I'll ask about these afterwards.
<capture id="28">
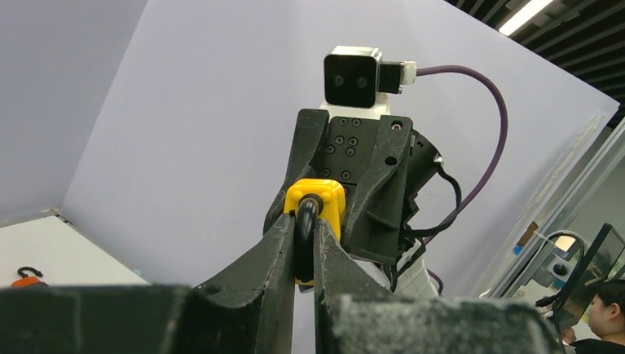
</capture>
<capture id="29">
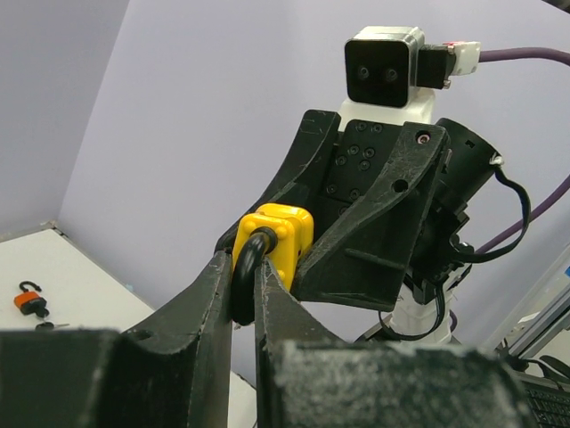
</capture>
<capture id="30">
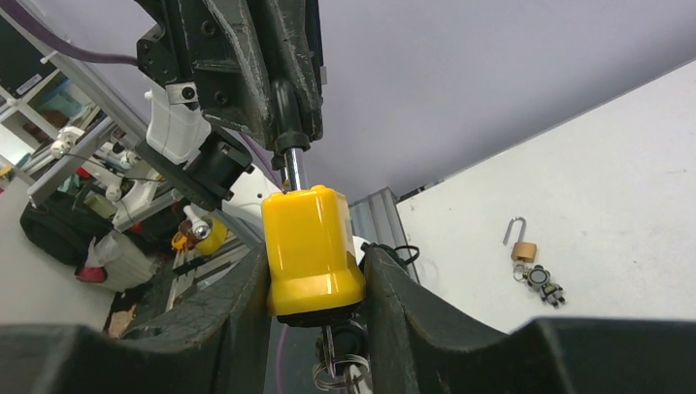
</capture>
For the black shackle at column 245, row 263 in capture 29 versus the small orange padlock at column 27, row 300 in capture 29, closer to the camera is the black shackle.
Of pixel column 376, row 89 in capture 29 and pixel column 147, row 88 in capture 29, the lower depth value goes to pixel column 376, row 89 in capture 29.
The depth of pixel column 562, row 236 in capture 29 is 72.5 centimetres.
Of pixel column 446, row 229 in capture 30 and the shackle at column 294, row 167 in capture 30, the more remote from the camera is pixel column 446, row 229 in capture 30.
